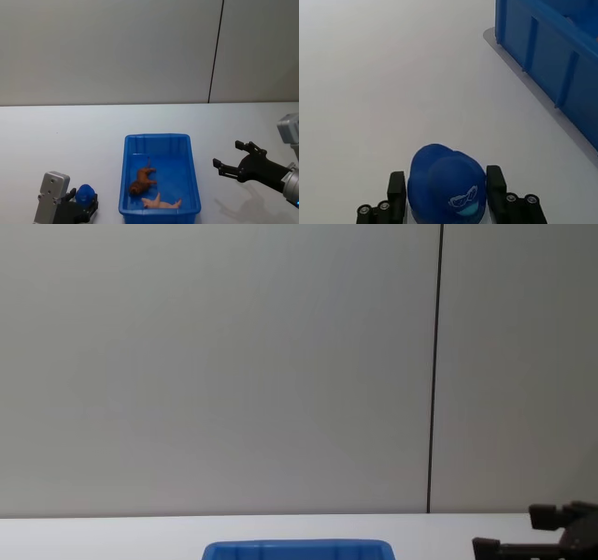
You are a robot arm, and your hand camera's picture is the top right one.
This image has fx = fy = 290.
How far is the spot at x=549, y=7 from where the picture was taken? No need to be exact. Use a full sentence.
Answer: From where the picture was taken, the spot at x=549, y=7 is about 19 cm away.
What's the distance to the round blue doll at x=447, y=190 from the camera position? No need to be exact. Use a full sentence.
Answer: The round blue doll at x=447, y=190 has a depth from the camera of 15 cm.
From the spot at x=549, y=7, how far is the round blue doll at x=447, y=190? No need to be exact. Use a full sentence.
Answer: The distance from the spot at x=549, y=7 to the round blue doll at x=447, y=190 is 13 cm.
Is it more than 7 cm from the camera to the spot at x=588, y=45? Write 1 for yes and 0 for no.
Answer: 1
